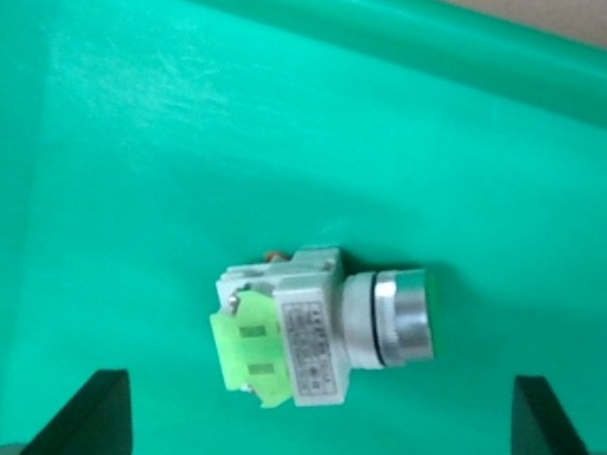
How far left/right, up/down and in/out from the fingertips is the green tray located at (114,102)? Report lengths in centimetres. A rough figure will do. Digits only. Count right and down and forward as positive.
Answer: -7, -8, 4
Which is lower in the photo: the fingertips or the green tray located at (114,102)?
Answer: the fingertips
